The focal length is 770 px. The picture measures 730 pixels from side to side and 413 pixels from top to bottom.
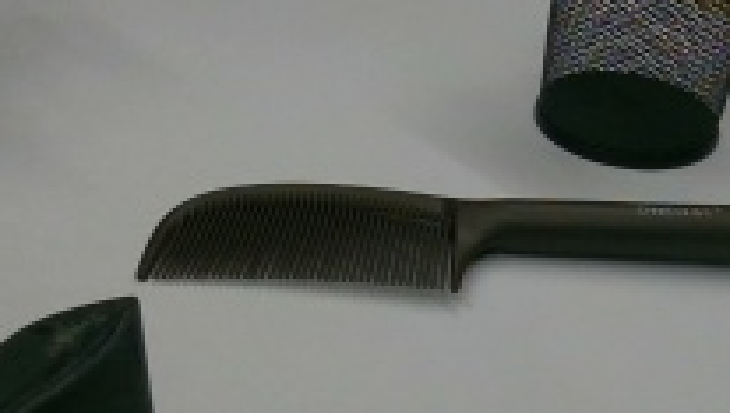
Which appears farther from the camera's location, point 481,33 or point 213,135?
point 481,33

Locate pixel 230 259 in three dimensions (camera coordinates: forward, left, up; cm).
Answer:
(26.1, 4.3, -1.8)

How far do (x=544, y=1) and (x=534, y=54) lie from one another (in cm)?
8.4

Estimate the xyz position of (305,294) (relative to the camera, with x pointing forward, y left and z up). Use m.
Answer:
(0.251, 0.019, -0.029)

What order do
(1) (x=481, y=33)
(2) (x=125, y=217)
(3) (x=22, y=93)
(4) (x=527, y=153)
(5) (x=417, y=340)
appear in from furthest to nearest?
(1) (x=481, y=33)
(3) (x=22, y=93)
(4) (x=527, y=153)
(2) (x=125, y=217)
(5) (x=417, y=340)

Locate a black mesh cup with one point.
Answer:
(657, 15)

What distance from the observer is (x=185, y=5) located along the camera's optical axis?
465 millimetres

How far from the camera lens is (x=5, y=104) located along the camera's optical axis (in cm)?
36.4

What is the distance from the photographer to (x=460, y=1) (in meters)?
0.474

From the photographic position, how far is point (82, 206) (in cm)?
29.6

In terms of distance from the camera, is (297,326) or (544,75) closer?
(297,326)

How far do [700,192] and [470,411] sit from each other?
0.495 ft

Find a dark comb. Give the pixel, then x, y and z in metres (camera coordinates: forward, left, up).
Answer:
(417, 234), at (0.259, -0.018, -0.010)

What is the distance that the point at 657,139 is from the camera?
0.304 metres

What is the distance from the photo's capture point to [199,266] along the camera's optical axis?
10.28 inches

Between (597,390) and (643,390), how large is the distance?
0.014m

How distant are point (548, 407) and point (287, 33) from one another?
28.3cm

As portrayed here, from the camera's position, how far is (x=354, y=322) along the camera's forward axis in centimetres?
24.0

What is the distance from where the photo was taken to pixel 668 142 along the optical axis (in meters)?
0.305
